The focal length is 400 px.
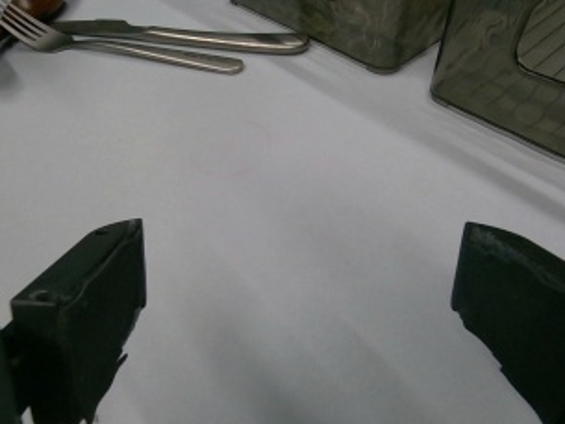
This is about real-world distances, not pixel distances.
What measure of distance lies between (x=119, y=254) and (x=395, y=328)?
0.309 feet

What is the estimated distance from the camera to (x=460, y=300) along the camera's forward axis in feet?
0.305

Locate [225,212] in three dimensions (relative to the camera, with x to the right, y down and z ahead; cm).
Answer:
(-2.5, 0.0, 17.0)

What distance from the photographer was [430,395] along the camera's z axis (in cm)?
12.0

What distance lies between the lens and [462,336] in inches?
5.15

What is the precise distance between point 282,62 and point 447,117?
9.8cm

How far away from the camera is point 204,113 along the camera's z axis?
21.2 cm

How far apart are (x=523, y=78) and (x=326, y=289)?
0.118 meters

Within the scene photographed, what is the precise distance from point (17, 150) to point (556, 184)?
0.254m

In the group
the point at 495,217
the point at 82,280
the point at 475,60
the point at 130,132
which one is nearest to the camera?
the point at 82,280

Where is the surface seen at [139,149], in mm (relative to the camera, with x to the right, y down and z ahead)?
(-72, -32, 199)

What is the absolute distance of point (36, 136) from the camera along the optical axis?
21.2 cm

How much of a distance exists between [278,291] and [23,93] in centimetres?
21.2

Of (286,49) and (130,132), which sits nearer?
(130,132)

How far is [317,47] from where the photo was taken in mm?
242

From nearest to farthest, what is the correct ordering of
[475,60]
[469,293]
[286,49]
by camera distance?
1. [469,293]
2. [475,60]
3. [286,49]

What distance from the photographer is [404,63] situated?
0.734 feet

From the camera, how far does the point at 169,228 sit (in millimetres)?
166

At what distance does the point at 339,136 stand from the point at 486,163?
0.208 ft

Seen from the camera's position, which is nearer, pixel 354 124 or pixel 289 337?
pixel 289 337

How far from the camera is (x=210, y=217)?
0.553 ft

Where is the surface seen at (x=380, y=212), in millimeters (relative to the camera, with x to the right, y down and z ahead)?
(39, 0, 163)
